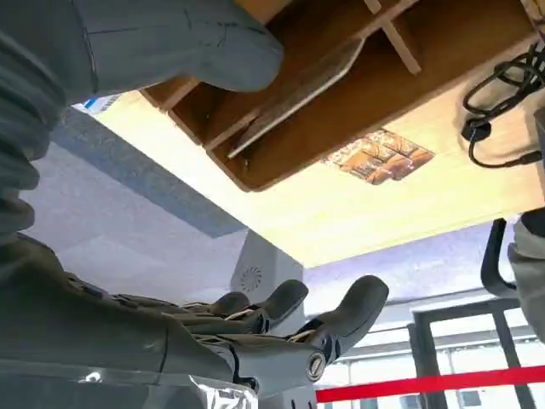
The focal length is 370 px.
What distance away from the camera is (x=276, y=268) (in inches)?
51.29

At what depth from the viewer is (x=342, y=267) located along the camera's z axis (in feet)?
8.60

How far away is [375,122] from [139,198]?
181.2 cm

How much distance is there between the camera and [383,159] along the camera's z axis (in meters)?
0.38

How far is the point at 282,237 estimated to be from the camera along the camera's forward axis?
534 millimetres

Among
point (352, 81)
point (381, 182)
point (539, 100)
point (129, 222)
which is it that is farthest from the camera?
point (129, 222)

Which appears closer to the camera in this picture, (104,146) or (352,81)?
(352,81)

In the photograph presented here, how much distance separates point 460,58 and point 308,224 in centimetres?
38.2

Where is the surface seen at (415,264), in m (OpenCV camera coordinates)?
(1.042, 0.437, 2.627)

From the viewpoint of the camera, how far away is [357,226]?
1.666ft

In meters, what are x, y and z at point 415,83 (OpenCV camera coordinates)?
(0.055, -0.046, 0.139)

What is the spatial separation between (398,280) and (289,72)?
2.98m

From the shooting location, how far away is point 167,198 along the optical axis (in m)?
1.83

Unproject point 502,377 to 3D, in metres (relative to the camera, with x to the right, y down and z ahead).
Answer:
(0.750, 0.565, 1.156)

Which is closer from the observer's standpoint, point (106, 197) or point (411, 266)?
point (106, 197)

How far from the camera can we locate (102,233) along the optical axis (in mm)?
2102

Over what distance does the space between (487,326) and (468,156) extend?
3.51 m

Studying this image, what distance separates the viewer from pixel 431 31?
0.473 feet

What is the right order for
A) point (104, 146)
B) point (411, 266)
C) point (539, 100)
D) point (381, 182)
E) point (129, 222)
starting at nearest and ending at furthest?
point (539, 100), point (381, 182), point (104, 146), point (129, 222), point (411, 266)

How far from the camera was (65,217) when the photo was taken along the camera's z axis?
1.95 meters

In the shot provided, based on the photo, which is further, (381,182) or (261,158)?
(381,182)

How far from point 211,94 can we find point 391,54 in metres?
0.10

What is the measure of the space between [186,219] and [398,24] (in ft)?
6.38
